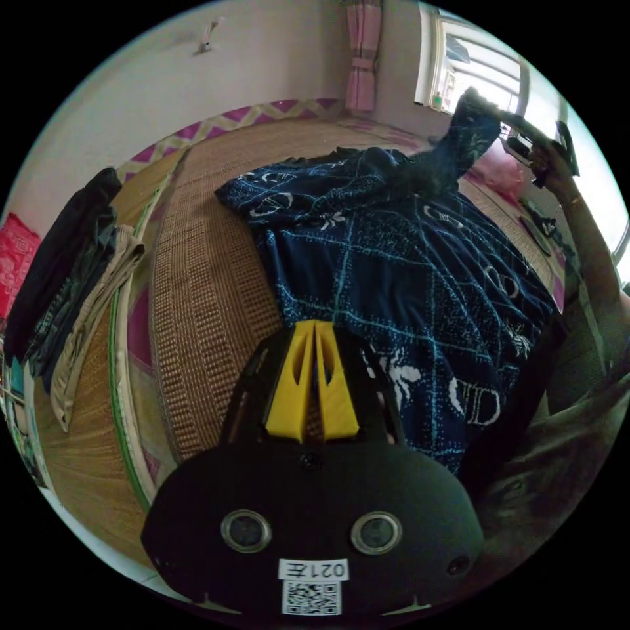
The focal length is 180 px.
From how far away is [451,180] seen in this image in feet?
1.22

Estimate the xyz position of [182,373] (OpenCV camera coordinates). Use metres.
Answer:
(-0.184, 0.071, 0.207)

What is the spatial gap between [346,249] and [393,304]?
0.12 meters

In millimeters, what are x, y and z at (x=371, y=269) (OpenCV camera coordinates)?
(85, -81, 272)

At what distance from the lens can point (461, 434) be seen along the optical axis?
6.50 inches

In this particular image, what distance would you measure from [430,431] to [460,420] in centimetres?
4.9

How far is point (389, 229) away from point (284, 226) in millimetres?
196

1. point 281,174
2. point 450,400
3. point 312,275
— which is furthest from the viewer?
point 281,174

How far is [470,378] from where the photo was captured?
19.7cm

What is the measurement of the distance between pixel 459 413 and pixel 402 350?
117 millimetres

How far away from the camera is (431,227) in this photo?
0.32 m

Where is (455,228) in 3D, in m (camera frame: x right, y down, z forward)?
(0.318, -0.215, 0.322)

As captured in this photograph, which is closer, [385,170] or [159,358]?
[159,358]

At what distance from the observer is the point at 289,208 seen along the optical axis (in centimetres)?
31.2

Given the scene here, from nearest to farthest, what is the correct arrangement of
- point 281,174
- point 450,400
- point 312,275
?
point 450,400
point 312,275
point 281,174

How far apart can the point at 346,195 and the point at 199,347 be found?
0.38 metres

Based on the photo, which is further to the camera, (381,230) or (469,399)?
(381,230)

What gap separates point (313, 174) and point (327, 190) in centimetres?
11.4

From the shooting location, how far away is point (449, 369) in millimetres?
206

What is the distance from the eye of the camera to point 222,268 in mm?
282

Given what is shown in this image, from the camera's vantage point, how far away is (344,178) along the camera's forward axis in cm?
35.7

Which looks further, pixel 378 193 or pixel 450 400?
pixel 378 193

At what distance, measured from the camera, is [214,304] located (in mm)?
254
